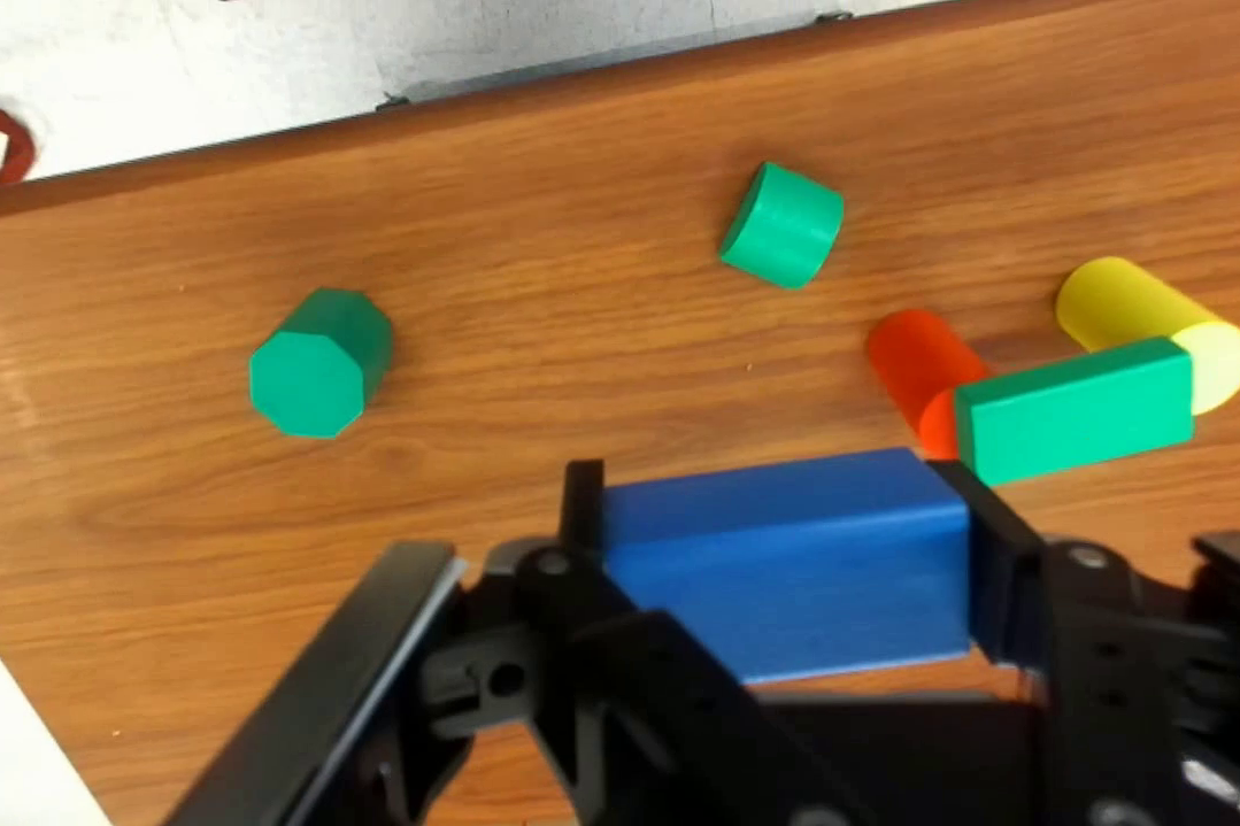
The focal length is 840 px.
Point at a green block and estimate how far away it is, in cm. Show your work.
Location: (1096, 408)
Opposite edges: (959, 440), (1191, 384)
Span in pixels = √((1191 − 959)² + (440 − 384)²) = 239 px
True span ≈ 6.7 cm
Distance from the camera = focal length × true span ÷ span in pixels = 840 × 6.7 ÷ 239 = 23.5 cm
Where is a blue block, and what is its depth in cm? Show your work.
Location: (800, 557)
Opposite edges: (777, 466), (805, 675)
Span in pixels = √((805 − 777)² + (675 − 466)²) = 211 px
True span ≈ 3.6 cm
Distance from the camera = focal length × true span ÷ span in pixels = 840 × 3.6 ÷ 211 = 14.3 cm
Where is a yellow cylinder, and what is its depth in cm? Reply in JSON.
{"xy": [1117, 307], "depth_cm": 28.3}
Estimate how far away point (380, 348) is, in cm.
30.0
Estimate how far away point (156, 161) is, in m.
0.290
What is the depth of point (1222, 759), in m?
0.114
